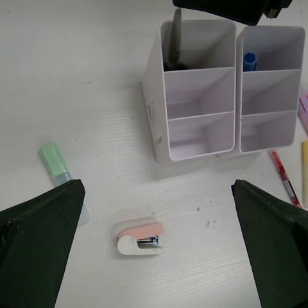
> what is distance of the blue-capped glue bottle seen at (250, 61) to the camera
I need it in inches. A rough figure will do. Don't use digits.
Twelve inches
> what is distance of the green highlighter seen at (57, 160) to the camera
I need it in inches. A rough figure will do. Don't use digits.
Thirteen inches
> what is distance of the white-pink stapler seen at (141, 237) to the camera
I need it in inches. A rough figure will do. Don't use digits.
Thirteen inches
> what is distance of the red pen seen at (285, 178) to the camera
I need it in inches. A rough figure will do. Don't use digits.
Seventeen inches
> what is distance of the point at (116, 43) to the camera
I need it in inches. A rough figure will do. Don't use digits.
Sixteen inches
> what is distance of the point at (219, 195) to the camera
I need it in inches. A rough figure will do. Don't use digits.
Sixteen inches
